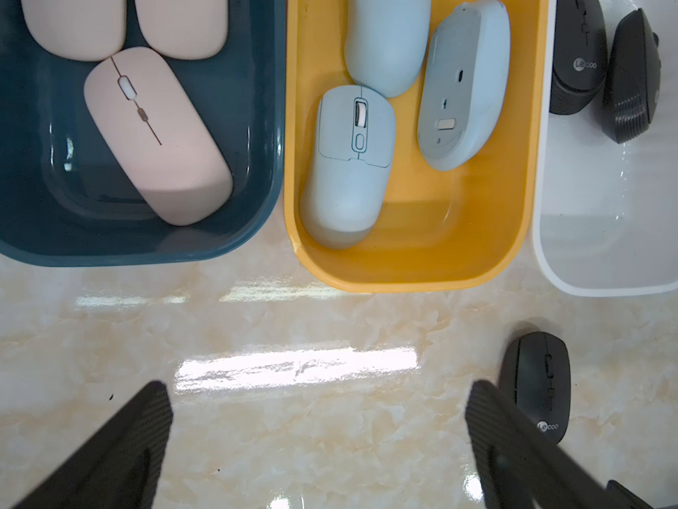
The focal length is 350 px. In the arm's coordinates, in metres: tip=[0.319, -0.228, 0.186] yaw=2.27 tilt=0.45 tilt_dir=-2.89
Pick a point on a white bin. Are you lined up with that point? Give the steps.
White bin: at (628, 202)
Spot straight below the gripper: (273, 258)
Gap right in the picture ~ 0.318 m
Gap up in the picture ~ 0.037 m
Picture right, in the arm's axes = (cos(yaw), sin(yaw)) = (cos(2.27), sin(2.27)) = (-0.644, 0.765)
Picture up, in the arm's axes = (-sin(yaw), cos(yaw)) = (-0.765, -0.644)
Move = gap right * picture right + gap up * picture up = 0.318 * (-0.644, 0.765) + 0.037 * (-0.765, -0.644) = (-0.233, 0.219) m
Target = tip + move = (0.319, -0.228) + (-0.233, 0.219) = (0.086, -0.009) m
Distance to move = sqrt((-0.233)**2 + 0.219**2) = 0.320 m
Lined up (within 0.02 m)? 0.320 >= 0.02, so no
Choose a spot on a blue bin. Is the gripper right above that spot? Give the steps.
Blue bin: at (40, 191)
Spot straight below the gripper: (273, 258)
Gap right in the picture ~ -0.147 m
Gap up in the picture ~ 0.049 m
Picture right, in the arm's axes = (cos(yaw), sin(yaw)) = (cos(2.27), sin(2.27)) = (-0.644, 0.765)
Picture up, in the arm's axes = (-sin(yaw), cos(yaw)) = (-0.765, -0.644)
Move = gap right * picture right + gap up * picture up = -0.147 * (-0.644, 0.765) + 0.049 * (-0.765, -0.644) = (0.057, -0.144) m
Target = tip + move = (0.319, -0.228) + (0.057, -0.144) = (0.376, -0.372) m
Distance to move = sqrt(0.057**2 + (-0.144)**2) = 0.155 m
Lined up (within 0.02 m)? 0.155 >= 0.02, so no
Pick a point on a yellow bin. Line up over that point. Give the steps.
Yellow bin: at (447, 237)
Spot straight below the gripper: (273, 258)
Gap right in the picture ~ 0.137 m
Gap up in the picture ~ 0.013 m
Picture right, in the arm's axes = (cos(yaw), sin(yaw)) = (cos(2.27), sin(2.27)) = (-0.644, 0.765)
Picture up, in the arm's axes = (-sin(yaw), cos(yaw)) = (-0.765, -0.644)
Move = gap right * picture right + gap up * picture up = 0.137 * (-0.644, 0.765) + 0.013 * (-0.765, -0.644) = (-0.098, 0.096) m
Target = tip + move = (0.319, -0.228) + (-0.098, 0.096) = (0.221, -0.132) m
Distance to move = sqrt((-0.098)**2 + 0.096**2) = 0.137 m
Lined up before the move (within 0.02 m)? 0.137 >= 0.02, so no
